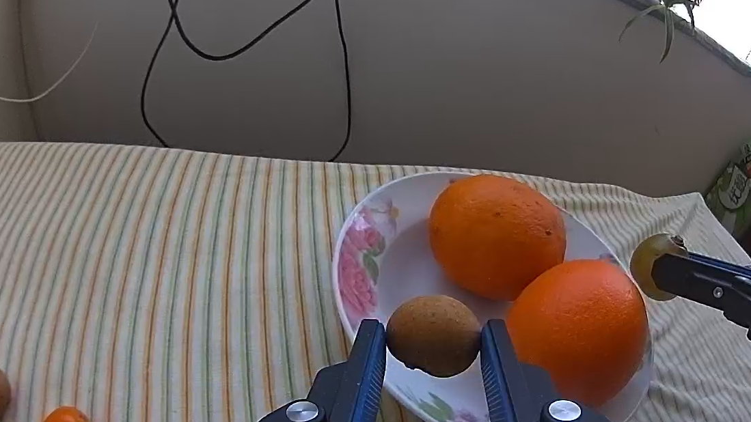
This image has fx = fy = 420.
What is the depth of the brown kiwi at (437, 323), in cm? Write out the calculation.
Actual size ≈ 2.2 cm
Endpoints: (422, 368), (447, 296)
Size in the image = √((447 - 422)² + (368 - 296)²) = 76 px
Depth = focal length × actual size / size in the image = 420 × 2.2 / 76 = 12.2 cm
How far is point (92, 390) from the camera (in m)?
0.125
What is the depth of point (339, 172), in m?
0.279
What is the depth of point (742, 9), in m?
1.281
